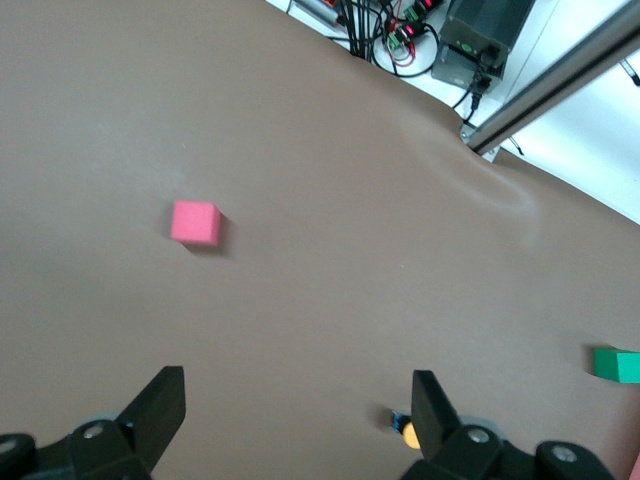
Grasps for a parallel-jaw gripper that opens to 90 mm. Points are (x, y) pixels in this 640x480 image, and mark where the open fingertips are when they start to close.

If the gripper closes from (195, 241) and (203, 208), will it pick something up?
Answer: No

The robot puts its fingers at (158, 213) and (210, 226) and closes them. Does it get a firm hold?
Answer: No

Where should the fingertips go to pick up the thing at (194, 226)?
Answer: [[196, 250], [202, 200]]

